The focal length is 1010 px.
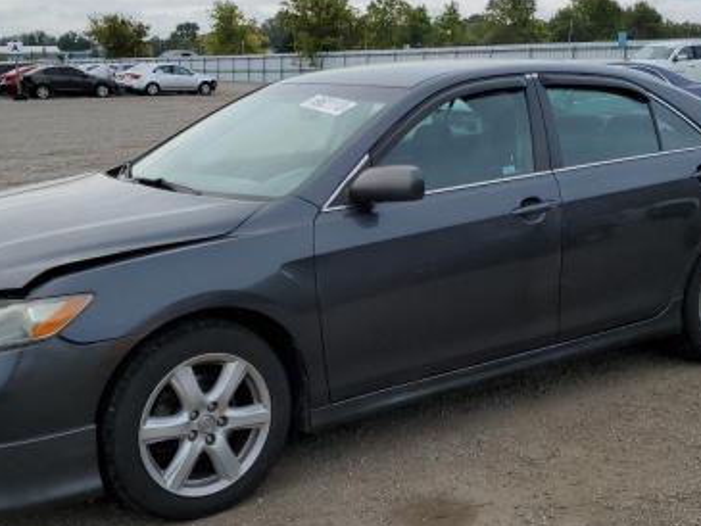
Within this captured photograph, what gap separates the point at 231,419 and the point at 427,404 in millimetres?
1364

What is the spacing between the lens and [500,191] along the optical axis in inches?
170

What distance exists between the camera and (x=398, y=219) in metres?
3.98

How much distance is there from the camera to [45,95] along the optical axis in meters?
42.5

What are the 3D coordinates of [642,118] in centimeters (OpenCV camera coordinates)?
(143, -71, 498)

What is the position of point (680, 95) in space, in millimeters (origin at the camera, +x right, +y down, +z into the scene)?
(1700, -865, 5226)

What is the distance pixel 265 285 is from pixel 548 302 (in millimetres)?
1436

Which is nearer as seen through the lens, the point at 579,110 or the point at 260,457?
the point at 260,457

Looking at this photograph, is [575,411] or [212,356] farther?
[575,411]

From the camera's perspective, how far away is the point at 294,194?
3872mm

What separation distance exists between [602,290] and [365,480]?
4.88ft

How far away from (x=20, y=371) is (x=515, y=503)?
1.82 metres

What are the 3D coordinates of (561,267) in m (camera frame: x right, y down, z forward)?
(0.93, 0.02, 4.46)

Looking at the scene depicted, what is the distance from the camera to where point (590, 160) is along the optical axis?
4673 mm

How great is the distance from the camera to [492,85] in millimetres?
4497

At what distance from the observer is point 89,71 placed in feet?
145

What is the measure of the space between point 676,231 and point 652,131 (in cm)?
51

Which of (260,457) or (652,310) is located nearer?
(260,457)

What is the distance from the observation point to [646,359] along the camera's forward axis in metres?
5.31

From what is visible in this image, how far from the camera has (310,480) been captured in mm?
3932

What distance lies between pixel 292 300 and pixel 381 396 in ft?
2.01
